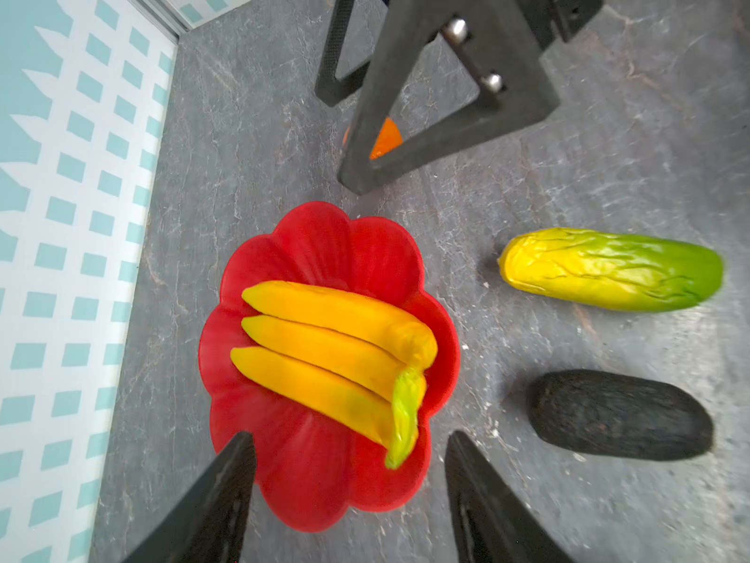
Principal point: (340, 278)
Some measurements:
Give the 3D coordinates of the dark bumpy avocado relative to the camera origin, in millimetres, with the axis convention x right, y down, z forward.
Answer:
153, 79, 189
